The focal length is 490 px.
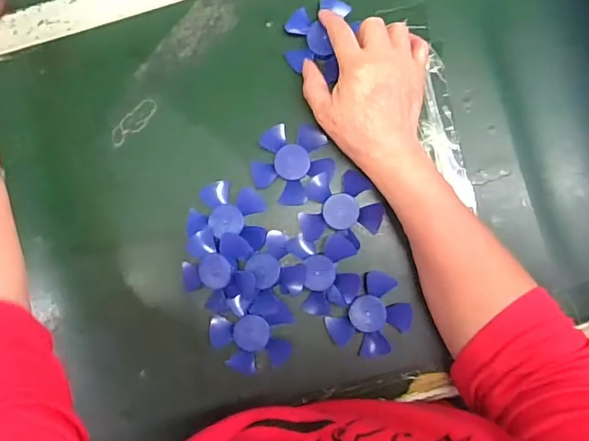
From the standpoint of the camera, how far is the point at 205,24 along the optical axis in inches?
17.61

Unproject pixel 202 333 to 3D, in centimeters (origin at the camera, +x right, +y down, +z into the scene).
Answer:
(-8.1, 10.0, 43.3)

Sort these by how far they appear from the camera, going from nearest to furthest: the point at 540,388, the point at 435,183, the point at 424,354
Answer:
the point at 540,388
the point at 435,183
the point at 424,354

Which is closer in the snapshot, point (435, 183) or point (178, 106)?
point (435, 183)

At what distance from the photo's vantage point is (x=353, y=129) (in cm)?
38.6

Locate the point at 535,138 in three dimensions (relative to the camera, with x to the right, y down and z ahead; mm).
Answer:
(209, -71, 425)

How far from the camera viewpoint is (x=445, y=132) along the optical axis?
17.04 inches

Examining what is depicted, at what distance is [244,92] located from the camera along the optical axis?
1.450 feet

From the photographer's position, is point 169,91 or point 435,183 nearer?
point 435,183

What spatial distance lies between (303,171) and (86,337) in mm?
250

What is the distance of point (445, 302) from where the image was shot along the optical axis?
1.266ft

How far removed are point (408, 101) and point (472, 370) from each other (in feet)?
0.71

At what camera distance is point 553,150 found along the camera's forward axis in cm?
42.5

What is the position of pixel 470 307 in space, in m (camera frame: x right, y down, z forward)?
(0.132, 0.065, 0.367)

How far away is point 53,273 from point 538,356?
16.26 inches

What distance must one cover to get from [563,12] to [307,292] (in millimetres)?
333

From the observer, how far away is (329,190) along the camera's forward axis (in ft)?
1.42

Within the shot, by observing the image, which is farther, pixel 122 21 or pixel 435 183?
pixel 122 21

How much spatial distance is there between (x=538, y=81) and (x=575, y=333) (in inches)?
8.59

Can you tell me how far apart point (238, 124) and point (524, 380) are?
1.007ft

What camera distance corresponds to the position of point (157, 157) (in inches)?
17.76

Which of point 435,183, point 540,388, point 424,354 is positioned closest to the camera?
point 540,388

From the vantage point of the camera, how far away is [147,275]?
0.45 metres
